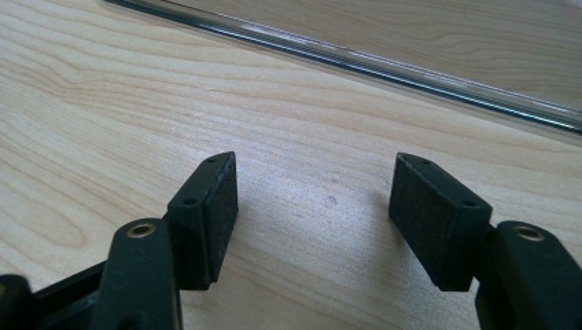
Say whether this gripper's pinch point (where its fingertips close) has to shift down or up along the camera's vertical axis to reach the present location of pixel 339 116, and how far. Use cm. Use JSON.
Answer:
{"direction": "up", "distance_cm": 2.9}

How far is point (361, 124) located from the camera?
12.4cm

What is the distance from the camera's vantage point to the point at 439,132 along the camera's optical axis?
4.80 inches

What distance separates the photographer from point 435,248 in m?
0.07

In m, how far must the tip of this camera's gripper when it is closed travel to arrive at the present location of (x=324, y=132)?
0.03

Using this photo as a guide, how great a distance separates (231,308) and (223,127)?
69 mm

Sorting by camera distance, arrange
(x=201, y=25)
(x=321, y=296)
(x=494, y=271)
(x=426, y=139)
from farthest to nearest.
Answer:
(x=201, y=25) > (x=426, y=139) > (x=321, y=296) > (x=494, y=271)

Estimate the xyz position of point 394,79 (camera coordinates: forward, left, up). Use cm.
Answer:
(13.5, -4.8, 3.9)

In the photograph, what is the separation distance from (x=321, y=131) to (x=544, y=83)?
4.12 inches

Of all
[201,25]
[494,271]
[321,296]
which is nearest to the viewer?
[494,271]

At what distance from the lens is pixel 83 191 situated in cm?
11.0

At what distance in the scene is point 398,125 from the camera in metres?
0.12

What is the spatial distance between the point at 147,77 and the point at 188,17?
0.145 ft

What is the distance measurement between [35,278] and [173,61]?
102 millimetres

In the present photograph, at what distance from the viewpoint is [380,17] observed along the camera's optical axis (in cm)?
15.7

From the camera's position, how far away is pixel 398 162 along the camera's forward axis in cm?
8.8

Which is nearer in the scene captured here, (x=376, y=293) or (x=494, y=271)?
(x=494, y=271)

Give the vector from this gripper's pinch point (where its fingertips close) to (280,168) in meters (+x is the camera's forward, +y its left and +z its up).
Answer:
(0.002, 0.012, 0.007)

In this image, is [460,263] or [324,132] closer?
[460,263]

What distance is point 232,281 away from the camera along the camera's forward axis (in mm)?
95

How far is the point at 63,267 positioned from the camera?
97 millimetres

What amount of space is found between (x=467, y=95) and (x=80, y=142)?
16.5cm

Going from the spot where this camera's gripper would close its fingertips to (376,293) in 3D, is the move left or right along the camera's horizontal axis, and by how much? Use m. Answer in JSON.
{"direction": "right", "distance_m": 0.018}

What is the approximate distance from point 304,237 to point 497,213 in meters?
0.07

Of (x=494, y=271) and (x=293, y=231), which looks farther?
(x=293, y=231)

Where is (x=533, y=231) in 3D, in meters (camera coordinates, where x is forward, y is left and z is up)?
(0.060, -0.050, -0.013)

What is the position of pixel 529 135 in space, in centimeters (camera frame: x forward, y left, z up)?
(12.1, -9.8, 1.2)
